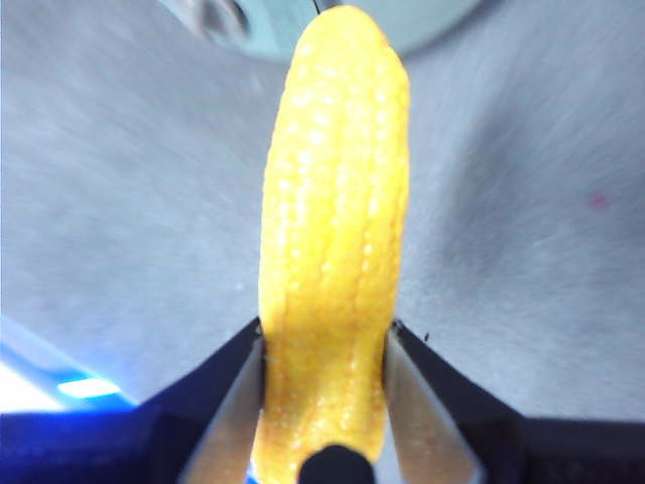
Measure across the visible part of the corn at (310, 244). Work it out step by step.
True size ≈ 3.6 cm
Endpoints: (260, 242), (400, 250)
Size in pixels = sqrt((400 - 260)^2 + (250 - 242)^2) = 140 px
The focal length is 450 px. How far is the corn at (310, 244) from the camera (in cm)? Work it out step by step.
Depth = focal length * true size / size in pixels = 450 * 3.6 / 140 = 11.6 cm
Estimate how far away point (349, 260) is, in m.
0.112
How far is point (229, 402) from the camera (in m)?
0.083
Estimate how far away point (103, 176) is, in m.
0.313
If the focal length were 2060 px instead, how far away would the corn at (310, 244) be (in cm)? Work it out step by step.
Depth = focal length * true size / size in pixels = 2060 * 3.6 / 140 = 53.0 cm
